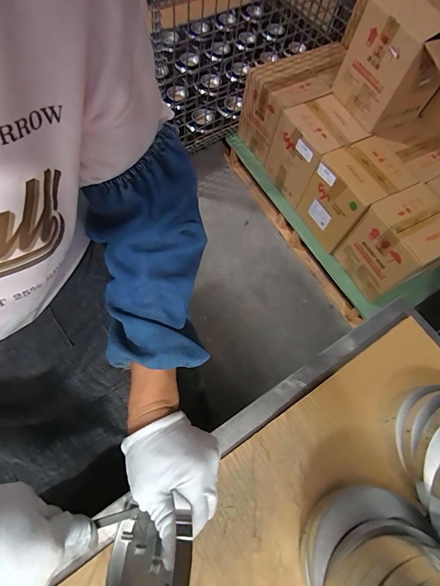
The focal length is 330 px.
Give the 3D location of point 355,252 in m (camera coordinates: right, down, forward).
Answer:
(0.445, -0.134, 1.086)

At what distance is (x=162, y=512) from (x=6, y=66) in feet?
1.013

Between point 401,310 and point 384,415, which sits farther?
point 401,310

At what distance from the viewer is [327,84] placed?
113.5 centimetres

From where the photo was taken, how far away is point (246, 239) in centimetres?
132.9

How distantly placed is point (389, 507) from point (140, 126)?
419 mm

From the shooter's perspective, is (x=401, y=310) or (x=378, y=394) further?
(x=401, y=310)

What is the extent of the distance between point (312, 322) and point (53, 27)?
112.1 cm

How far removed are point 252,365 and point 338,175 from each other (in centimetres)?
64.1

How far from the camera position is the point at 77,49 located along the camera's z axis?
0.557ft

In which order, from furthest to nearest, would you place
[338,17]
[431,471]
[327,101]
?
[338,17] > [327,101] > [431,471]

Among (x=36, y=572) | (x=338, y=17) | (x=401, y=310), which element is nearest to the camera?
(x=36, y=572)

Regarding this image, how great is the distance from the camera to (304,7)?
1.417 m

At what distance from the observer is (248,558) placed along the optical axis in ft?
1.082

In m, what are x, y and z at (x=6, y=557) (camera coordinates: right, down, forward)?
(-0.128, 0.158, 0.198)

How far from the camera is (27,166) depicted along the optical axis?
0.187 metres

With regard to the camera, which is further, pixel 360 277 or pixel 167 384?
pixel 360 277

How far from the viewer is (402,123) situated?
109.7cm

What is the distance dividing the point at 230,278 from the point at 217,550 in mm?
982

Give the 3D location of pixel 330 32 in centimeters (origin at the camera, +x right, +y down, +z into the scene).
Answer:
(45.3, -106.9, 135.6)

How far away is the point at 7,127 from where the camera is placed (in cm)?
16.8

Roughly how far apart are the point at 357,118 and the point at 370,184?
0.242 metres

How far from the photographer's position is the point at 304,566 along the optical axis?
0.324m
